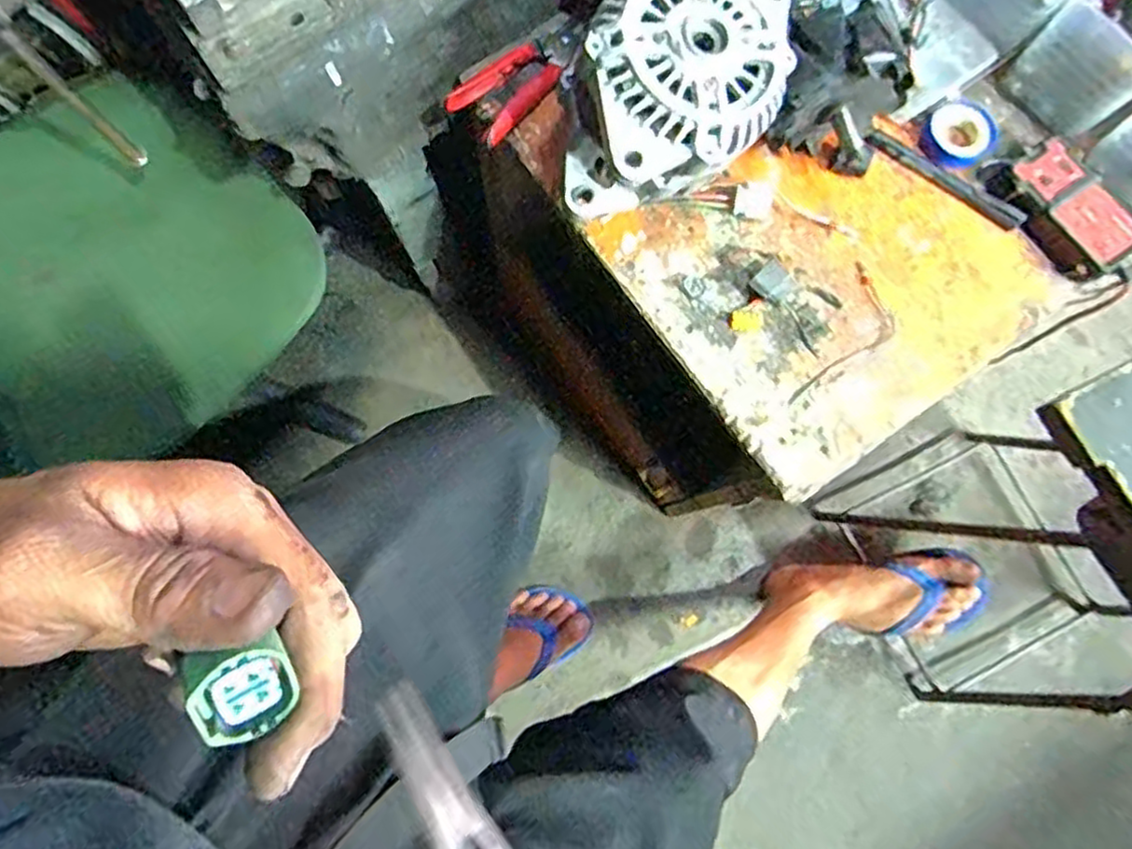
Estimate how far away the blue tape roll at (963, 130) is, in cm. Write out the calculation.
Opposite edges: (919, 134), (999, 134)
Actual span across the view ≈ 6.4 cm
Span in pixels = 999 - 919 = 80 px
Focal length ≈ 710 px
Distance = focal length × actual span / span in pixels = 710 × 6.4 / 80 = 56.8 cm
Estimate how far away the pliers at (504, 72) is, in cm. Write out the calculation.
Opposite edges: (583, 32), (483, 133)
Actual span across the view ≈ 11.8 cm
Span in pixels = √((583 - 483)² + (133 - 32)²) = 142 px
Distance = focal length × actual span / span in pixels = 710 × 11.8 / 142 = 59.0 cm
